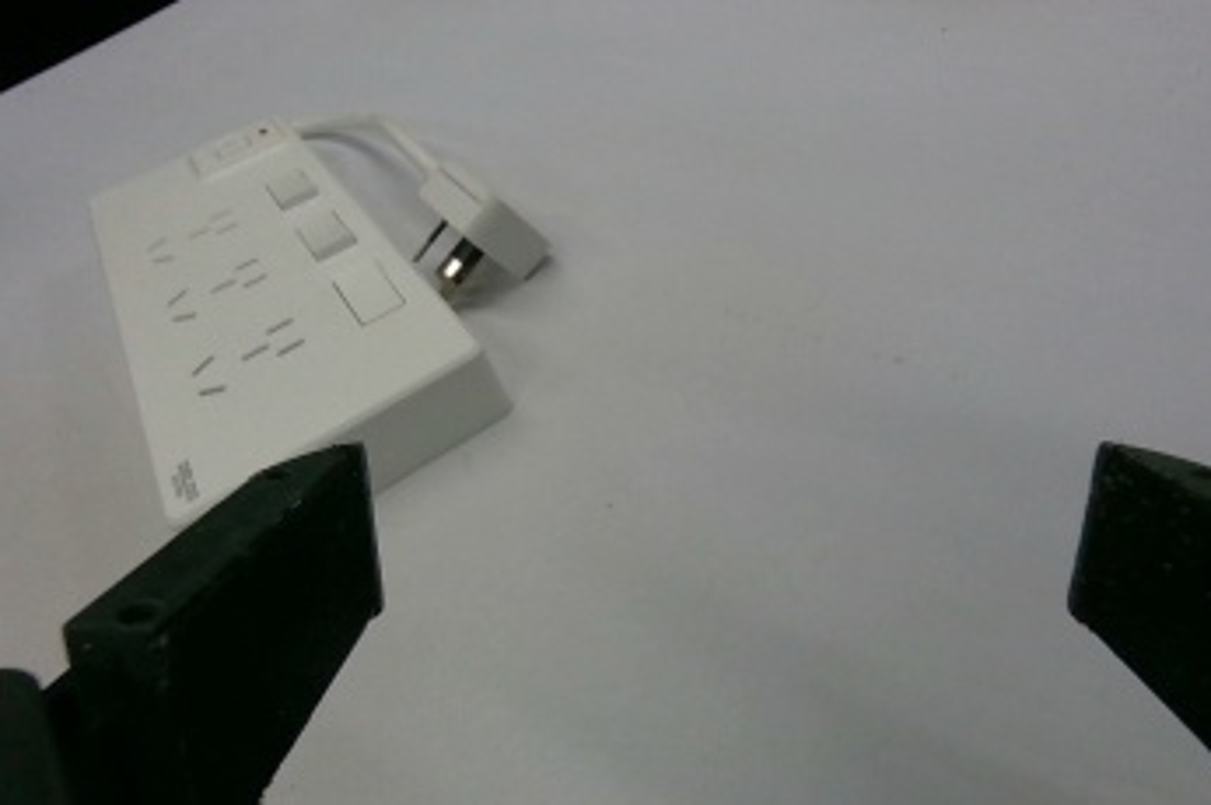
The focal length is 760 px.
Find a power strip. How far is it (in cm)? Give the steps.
Location: (302, 348)
Endpoints: (139, 389), (414, 259)
Apparent span = √((414 - 139)² + (389 - 259)²) = 304 px
Physical span ≈ 8.4 cm
Distance from the camera = focal length × physical span / apparent span = 760 × 8.4 / 304 = 21.0 cm
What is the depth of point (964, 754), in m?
0.135
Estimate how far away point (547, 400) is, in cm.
21.5
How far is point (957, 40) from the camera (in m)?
0.318
